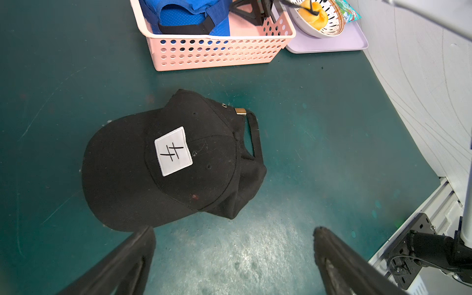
Q: If the camera panned left, would the black cap seen at [133, 198]'s distance from the centre of the view grow?
A: No.
Q: To line up the gripper with the black cap seen at [133, 198], which way, left or right, should the gripper be moved in the camera's view?
A: Left.
